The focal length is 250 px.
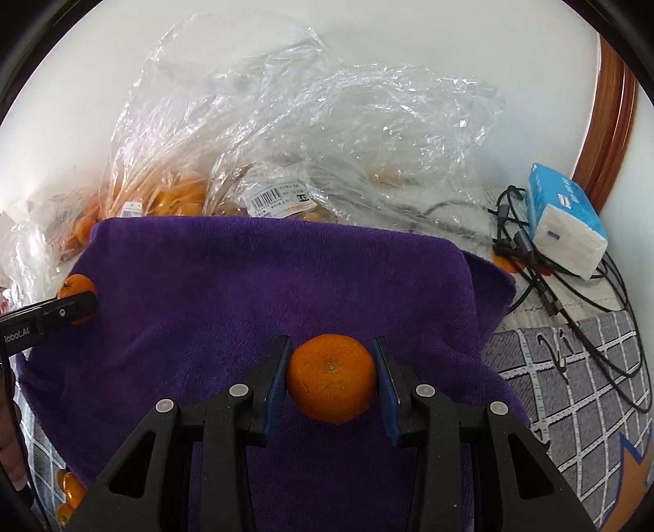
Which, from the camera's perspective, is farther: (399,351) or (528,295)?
(528,295)

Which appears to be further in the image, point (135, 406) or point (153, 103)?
point (153, 103)

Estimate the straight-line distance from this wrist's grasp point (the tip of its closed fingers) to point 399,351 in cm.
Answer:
3.9

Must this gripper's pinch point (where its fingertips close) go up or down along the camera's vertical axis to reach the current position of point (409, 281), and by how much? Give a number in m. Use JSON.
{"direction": "up", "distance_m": 0.035}

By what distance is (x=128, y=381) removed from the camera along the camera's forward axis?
0.119 m

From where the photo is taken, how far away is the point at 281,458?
101mm

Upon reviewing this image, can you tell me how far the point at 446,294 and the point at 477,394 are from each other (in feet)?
0.198

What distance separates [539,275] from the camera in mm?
166

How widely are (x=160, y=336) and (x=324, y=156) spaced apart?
189mm

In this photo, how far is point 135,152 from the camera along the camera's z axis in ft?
0.659

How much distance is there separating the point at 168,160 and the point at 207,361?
0.223m

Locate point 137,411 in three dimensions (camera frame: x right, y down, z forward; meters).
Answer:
(-0.125, 0.085, 0.108)

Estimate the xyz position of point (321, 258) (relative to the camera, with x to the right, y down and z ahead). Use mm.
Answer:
(-7, -13, 164)

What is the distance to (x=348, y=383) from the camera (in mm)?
87

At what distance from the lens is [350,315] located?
15.2 centimetres

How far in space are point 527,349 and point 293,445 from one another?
15.8 centimetres

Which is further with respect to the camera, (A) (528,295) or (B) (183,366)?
(A) (528,295)

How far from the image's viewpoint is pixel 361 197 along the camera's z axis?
0.606 ft

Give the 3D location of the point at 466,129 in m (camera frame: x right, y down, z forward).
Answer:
(0.118, -0.131, 0.169)

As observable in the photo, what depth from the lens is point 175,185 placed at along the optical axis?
21.1cm

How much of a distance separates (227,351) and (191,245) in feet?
0.305

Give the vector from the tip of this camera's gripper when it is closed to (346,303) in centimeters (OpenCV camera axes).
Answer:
(0.8, -2.1, 2.7)

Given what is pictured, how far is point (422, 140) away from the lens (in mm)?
188

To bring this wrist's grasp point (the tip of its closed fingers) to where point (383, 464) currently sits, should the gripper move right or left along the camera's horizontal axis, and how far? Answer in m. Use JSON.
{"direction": "right", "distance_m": 0.024}

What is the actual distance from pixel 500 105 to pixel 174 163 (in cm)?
34.0
